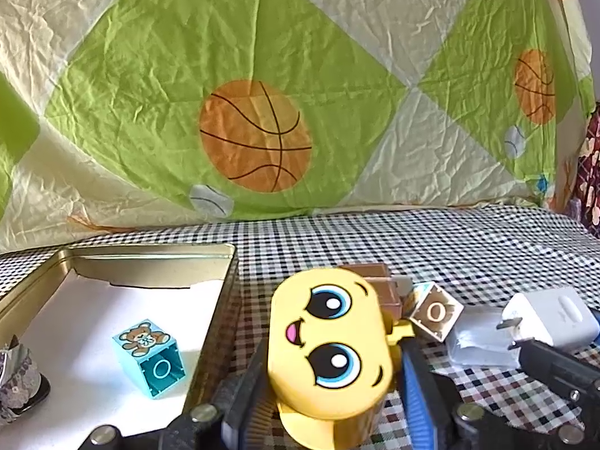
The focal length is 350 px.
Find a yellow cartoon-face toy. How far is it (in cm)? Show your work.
Location: (326, 354)
Edges: (268, 371), (389, 347)
Size in the image = sqrt((389 - 268)^2 + (371 - 347)^2) = 123 px
Physical size: about 3.8 cm
Depth = focal length * physical size / size in the image = 350 * 3.8 / 123 = 10.8 cm
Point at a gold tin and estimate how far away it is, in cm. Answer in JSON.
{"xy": [219, 318], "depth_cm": 20.3}
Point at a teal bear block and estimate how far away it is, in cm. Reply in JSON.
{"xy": [152, 358], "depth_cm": 17.7}
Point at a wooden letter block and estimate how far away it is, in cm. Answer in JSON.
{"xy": [434, 312], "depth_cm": 23.4}
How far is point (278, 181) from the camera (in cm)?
47.0
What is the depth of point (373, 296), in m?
0.122
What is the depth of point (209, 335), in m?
0.176
